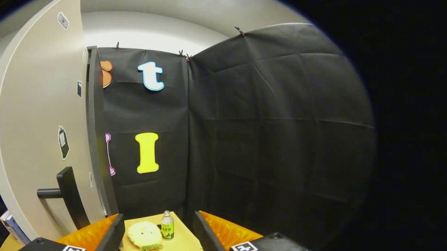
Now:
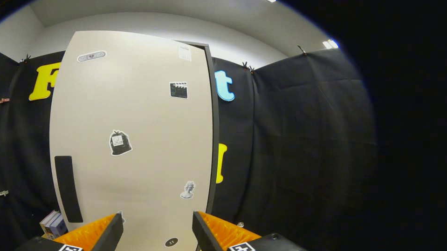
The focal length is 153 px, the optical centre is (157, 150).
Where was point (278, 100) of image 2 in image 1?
[212, 84]
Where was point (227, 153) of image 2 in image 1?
[159, 141]
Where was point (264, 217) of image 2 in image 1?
[212, 202]
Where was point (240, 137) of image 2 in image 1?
[173, 124]
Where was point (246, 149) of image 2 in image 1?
[180, 136]
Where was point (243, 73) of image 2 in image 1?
[178, 61]
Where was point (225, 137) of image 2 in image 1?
[153, 126]
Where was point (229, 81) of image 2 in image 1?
[158, 71]
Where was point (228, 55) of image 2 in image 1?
[163, 45]
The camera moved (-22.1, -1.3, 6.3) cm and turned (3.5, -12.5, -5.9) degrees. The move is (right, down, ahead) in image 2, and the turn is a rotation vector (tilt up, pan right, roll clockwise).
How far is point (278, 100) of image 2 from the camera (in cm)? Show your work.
Match in image 1: (212, 84)
Lens distortion: too large to triangulate
Depth by eye: about 73.3 cm
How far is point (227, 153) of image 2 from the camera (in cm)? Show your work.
Match in image 1: (159, 141)
Lens distortion: too large to triangulate
Depth by eye: about 93.5 cm
